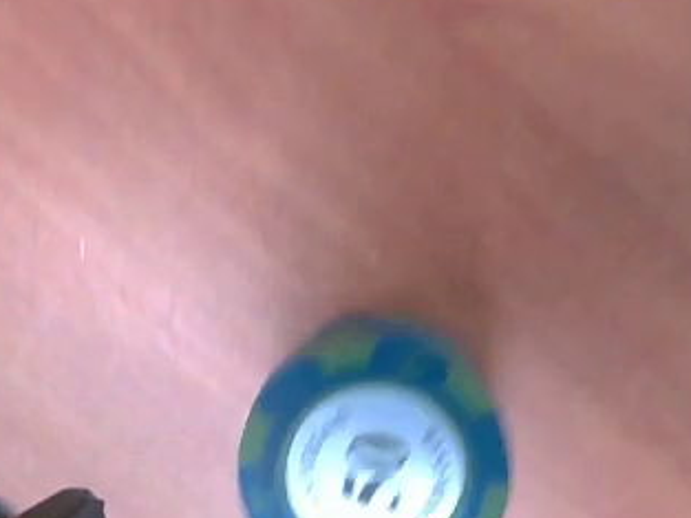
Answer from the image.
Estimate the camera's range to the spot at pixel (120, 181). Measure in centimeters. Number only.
16.1
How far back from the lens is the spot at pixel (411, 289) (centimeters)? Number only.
15.9
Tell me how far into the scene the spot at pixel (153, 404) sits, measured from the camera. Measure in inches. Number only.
6.6
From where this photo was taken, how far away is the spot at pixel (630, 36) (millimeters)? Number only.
148
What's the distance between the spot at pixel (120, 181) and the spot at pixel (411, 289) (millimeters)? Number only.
56
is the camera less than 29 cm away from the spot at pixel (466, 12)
Yes.
